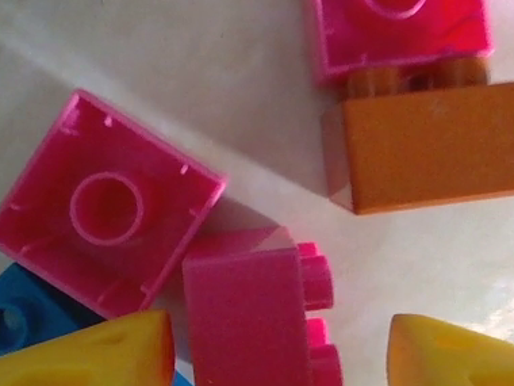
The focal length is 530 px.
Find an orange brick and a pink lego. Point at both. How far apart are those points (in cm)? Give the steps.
Orange brick: pixel (440, 146), depth: about 8.8 cm
Pink lego: pixel (106, 207), depth: about 9.8 cm
Gap in the image plane: about 6.0 cm
Depth gap = 9.8 - 8.8 = 1.0 cm
Distance = sqrt(gap in the image plane^2 + depth gap^2) = sqrt(6.0^2 + 1.0^2) = 6.1 cm
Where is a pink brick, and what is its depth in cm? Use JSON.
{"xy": [265, 360], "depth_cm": 8.5}
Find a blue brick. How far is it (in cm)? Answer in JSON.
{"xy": [19, 313], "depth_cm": 9.4}
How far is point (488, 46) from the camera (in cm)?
9.5
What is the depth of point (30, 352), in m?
0.074
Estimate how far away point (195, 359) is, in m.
0.084
